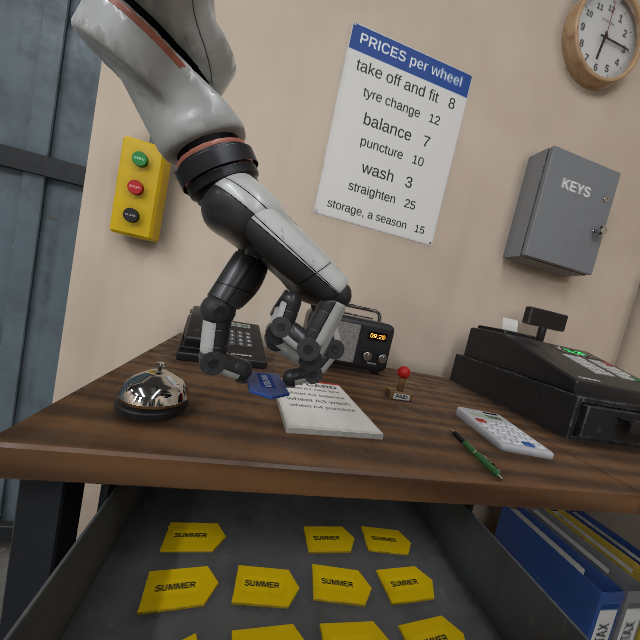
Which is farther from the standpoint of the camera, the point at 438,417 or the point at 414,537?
the point at 438,417

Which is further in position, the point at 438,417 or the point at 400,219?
the point at 400,219

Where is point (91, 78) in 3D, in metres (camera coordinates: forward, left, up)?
(0.858, 0.706, 0.746)

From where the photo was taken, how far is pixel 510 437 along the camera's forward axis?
49.5 centimetres

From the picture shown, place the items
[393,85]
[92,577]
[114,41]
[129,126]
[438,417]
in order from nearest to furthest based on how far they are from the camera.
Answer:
1. [114,41]
2. [92,577]
3. [438,417]
4. [129,126]
5. [393,85]

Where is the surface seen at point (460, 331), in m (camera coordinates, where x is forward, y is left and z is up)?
(1.015, -0.513, -0.042)

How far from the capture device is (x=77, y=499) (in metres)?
0.309

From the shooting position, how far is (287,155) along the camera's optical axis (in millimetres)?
827

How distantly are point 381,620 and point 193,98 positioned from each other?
0.520 m

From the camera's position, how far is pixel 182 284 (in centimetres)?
81.3

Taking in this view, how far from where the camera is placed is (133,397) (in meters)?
0.324

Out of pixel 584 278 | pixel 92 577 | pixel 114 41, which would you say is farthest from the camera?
pixel 584 278

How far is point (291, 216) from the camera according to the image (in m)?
0.851

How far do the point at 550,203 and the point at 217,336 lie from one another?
1157 mm

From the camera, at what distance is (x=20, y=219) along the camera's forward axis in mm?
856

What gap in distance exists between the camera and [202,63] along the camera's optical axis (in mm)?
191

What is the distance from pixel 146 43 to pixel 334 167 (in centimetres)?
76.2

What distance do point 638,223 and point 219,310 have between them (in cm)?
166.6

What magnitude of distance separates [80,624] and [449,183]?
120.0 centimetres

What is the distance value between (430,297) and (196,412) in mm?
842

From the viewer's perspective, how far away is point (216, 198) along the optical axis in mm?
204

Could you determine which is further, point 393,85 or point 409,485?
point 393,85

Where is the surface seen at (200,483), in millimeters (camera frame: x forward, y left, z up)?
(286, 123, -168)
